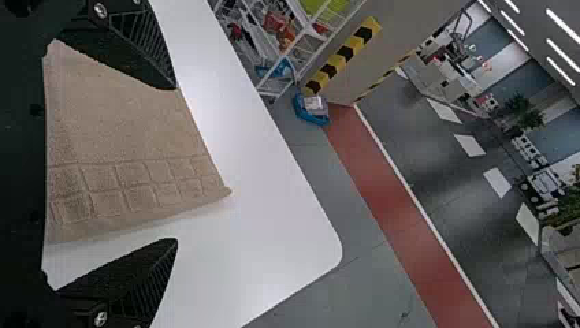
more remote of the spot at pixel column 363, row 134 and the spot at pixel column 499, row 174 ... The spot at pixel column 499, row 174
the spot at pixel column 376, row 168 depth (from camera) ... 2.70 meters
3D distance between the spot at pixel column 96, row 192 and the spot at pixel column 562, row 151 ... 10.45 meters
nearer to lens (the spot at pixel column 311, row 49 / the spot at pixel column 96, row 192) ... The spot at pixel column 96, row 192
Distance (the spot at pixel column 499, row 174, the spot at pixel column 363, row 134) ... 5.53 meters
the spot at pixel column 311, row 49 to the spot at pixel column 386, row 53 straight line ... 0.86 meters
